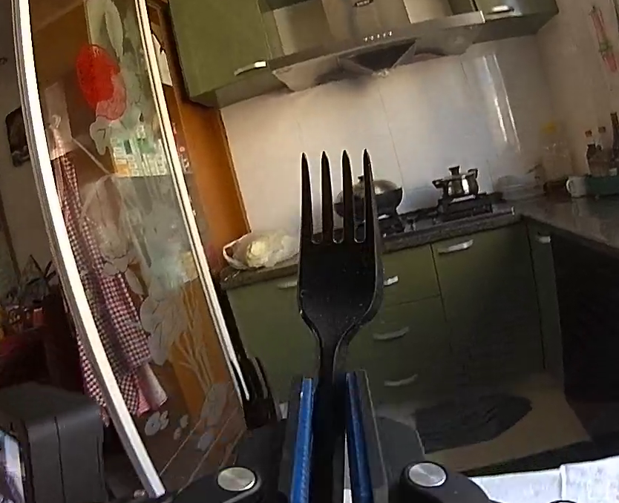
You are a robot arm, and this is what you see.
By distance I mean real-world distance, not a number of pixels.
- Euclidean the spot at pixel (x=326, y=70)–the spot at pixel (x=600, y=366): 166 cm.
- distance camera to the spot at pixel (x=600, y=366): 112 cm.
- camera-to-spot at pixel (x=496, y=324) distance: 177 cm.
